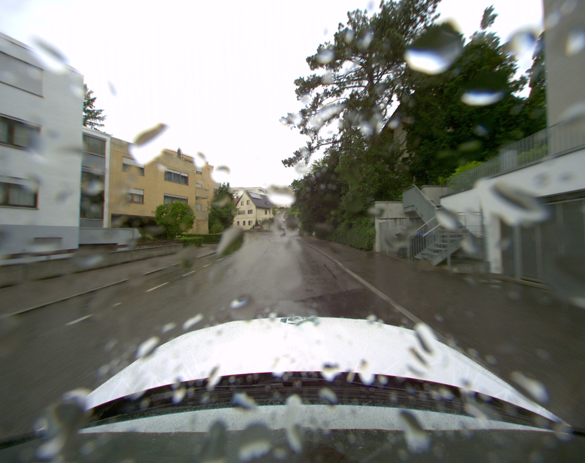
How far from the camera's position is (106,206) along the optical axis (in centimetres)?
2084

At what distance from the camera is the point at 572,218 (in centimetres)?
560

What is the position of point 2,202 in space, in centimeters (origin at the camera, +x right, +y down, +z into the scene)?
(-1327, -130, 1100)

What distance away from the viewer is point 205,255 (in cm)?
1461

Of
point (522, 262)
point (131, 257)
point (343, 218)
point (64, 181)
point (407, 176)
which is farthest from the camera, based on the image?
point (343, 218)

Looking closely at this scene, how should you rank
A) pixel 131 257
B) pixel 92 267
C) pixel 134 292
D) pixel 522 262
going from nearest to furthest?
pixel 134 292 < pixel 522 262 < pixel 92 267 < pixel 131 257

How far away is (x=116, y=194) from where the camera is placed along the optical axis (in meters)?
21.5

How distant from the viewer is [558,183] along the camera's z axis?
5.67m

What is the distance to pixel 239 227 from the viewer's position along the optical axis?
234 feet

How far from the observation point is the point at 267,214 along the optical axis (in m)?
71.6

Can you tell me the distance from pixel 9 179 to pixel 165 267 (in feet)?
28.2

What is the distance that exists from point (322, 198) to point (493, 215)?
18.7 m

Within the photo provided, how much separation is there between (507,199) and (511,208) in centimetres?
50

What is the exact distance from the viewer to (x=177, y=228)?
721 inches

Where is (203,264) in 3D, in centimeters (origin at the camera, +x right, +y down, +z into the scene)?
(-397, 148, 1069)

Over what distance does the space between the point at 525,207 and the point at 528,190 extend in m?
0.66

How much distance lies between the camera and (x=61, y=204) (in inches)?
489

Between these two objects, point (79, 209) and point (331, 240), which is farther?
point (331, 240)

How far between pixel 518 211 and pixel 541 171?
1499mm

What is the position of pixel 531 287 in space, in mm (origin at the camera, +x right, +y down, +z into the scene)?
(6220, 1426, 6043)

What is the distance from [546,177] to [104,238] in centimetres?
2299

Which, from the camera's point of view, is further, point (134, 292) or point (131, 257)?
point (131, 257)

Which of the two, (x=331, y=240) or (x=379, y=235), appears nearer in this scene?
(x=379, y=235)
